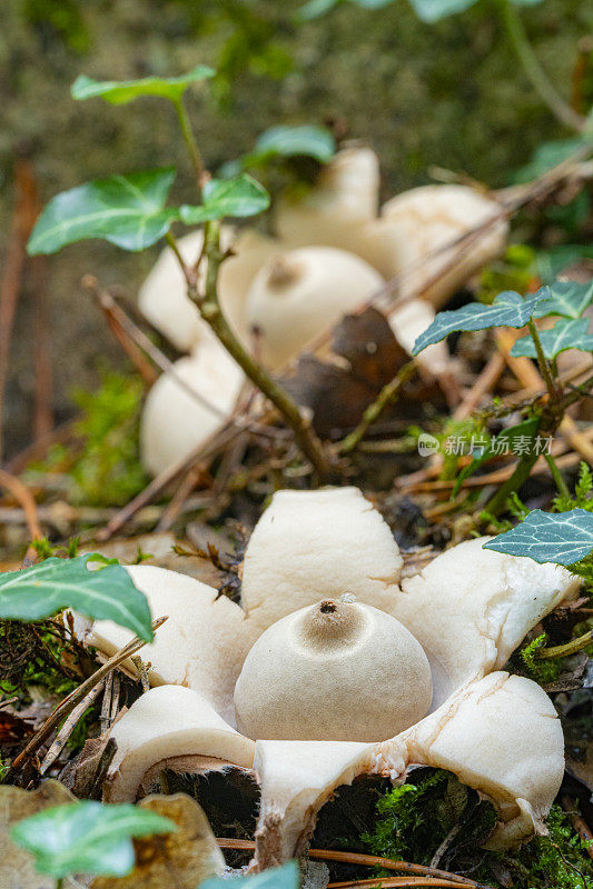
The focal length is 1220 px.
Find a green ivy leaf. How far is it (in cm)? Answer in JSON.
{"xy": [86, 838], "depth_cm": 13.7}
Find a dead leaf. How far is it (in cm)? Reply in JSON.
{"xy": [351, 372], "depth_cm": 24.3}
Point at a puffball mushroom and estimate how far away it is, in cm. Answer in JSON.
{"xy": [344, 651], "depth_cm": 16.7}
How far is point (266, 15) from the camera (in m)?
0.319
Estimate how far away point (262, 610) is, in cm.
18.8
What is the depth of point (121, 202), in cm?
21.5
